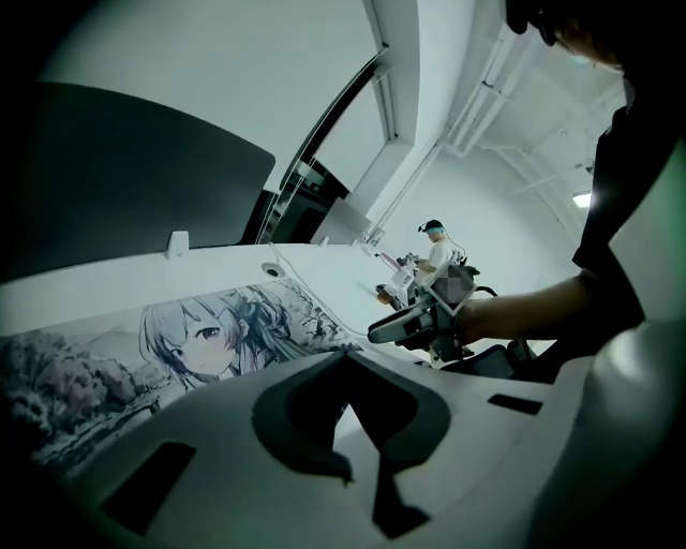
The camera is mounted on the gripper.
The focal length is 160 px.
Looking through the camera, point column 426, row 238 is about 225 cm away.
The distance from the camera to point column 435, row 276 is 23 cm.
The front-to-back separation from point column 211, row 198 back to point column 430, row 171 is 177 cm.
